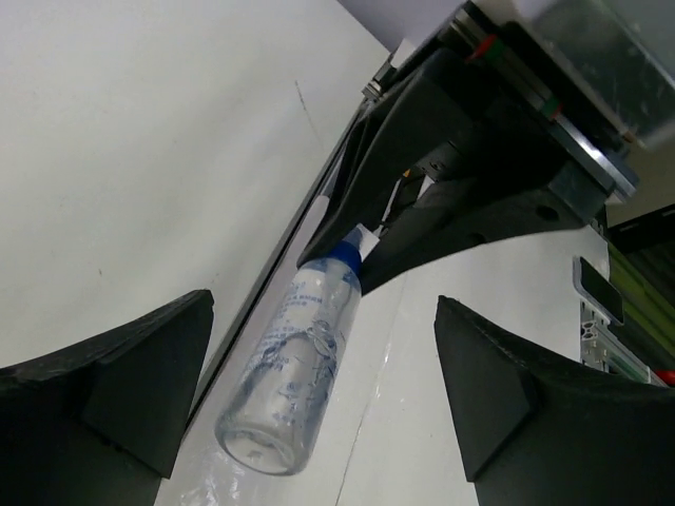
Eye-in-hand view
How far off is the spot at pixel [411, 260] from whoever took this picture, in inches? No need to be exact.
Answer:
7 in
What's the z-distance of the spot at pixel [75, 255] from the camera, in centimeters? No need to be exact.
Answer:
31 cm
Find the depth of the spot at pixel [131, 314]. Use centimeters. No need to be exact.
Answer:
32 cm
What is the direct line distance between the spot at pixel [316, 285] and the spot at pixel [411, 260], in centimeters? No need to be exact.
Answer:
4 cm
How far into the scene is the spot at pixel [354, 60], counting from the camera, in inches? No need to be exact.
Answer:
23 in
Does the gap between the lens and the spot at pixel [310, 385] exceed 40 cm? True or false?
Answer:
false
